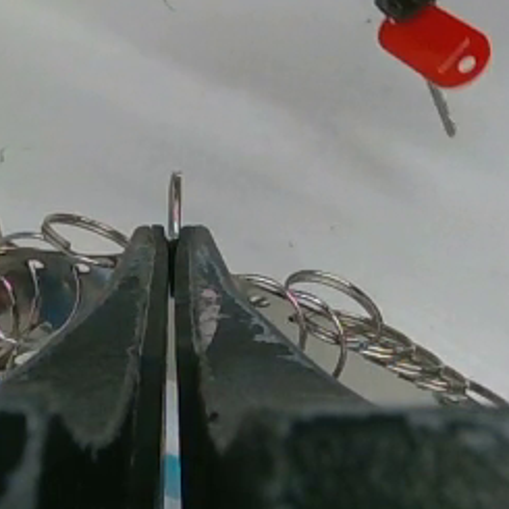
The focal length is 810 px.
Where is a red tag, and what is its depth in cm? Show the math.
Location: (443, 46)
Edge pixels: (405, 21), (478, 72)
Size in the image = √((478 − 405)² + (72 − 21)²) = 89 px
Actual size ≈ 3.0 cm
Depth = focal length × actual size / size in the image = 810 × 3.0 / 89 = 27.3 cm
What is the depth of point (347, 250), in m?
0.340
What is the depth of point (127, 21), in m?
0.437
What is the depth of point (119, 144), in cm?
37.8
